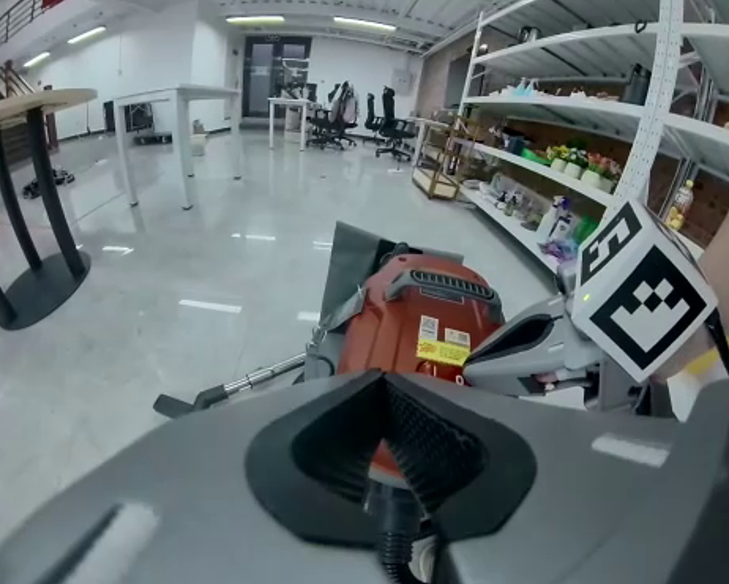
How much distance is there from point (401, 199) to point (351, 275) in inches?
65.99

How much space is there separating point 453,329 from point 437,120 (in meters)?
4.39

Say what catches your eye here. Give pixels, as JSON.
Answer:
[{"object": "round-based table", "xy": [33, 299]}]

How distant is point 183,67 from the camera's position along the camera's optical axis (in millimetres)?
2398

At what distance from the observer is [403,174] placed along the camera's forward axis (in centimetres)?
274.8

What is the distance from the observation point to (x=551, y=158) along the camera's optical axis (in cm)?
118.0

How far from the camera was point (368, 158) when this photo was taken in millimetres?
3298

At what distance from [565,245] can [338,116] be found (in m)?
3.80

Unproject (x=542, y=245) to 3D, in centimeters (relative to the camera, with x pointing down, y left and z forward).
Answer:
(-23.7, -101.7, 114.1)

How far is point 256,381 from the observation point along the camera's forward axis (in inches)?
22.84

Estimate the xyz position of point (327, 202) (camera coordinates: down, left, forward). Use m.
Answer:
(-0.647, 0.276, 1.637)

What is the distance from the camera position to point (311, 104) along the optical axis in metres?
3.17

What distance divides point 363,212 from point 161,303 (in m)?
1.29

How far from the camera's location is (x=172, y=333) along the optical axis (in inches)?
26.12

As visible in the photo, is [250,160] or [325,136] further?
[325,136]

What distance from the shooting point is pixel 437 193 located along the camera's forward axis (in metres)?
2.05

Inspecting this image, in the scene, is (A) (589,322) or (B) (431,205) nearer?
(A) (589,322)

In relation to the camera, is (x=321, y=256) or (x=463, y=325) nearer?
(x=463, y=325)
